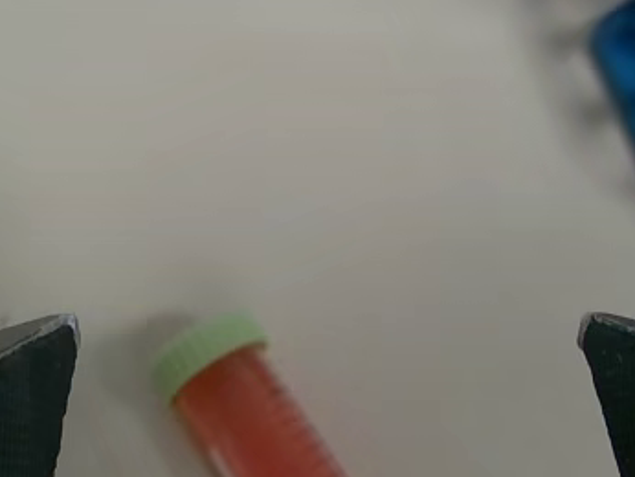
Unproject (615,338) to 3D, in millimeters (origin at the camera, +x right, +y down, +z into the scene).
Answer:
(38, 13, 93)

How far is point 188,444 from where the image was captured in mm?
198

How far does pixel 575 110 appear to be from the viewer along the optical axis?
29.7 centimetres

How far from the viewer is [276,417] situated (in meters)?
0.190

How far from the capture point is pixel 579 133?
11.48 inches

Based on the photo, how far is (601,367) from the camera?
0.319 ft

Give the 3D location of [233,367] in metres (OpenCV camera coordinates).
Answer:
(-0.023, 0.036, 0.194)

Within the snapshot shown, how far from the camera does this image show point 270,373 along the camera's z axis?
0.199 metres

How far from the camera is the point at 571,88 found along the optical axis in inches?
11.92

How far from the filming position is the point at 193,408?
0.622 feet

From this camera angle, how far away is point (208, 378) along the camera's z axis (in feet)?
0.629

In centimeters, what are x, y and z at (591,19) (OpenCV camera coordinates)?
(11.8, -9.4, 32.4)
